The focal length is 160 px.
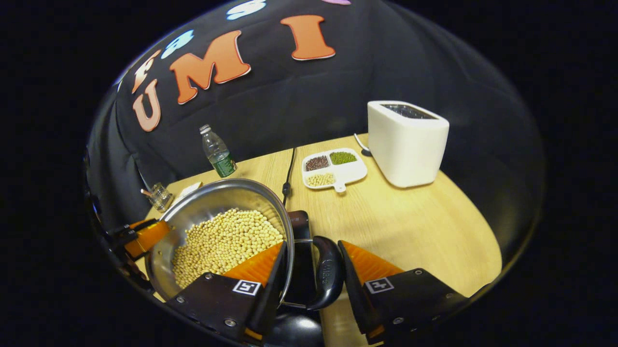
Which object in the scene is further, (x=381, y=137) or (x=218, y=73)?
(x=218, y=73)

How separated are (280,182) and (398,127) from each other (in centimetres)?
31.4

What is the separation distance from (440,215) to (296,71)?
0.617 m

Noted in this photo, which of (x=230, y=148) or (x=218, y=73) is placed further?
(x=230, y=148)

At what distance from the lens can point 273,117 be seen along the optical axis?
1.797 ft

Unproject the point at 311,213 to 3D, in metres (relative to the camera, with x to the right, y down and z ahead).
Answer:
(0.001, 0.081, 0.294)

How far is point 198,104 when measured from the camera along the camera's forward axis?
1.411 feet

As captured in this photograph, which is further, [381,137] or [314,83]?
[314,83]

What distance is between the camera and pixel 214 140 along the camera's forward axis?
340mm

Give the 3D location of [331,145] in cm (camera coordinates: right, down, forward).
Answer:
(7.2, -12.3, 52.0)

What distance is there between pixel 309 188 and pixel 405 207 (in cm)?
21.4

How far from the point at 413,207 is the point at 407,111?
0.230 m

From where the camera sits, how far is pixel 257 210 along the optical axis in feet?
0.702

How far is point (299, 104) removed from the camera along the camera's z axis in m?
0.521

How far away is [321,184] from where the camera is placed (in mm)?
344

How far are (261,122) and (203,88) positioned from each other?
0.312 m

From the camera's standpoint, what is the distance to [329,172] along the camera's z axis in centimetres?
37.3

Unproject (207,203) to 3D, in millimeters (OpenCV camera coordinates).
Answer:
(-179, 52, 224)

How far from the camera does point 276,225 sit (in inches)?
7.17

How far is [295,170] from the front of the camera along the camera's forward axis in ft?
1.440

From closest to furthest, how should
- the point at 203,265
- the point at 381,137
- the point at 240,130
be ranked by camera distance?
1. the point at 203,265
2. the point at 381,137
3. the point at 240,130

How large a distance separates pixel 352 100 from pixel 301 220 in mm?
536

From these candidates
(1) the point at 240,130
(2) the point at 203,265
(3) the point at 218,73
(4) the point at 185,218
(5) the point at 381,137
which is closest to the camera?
(2) the point at 203,265
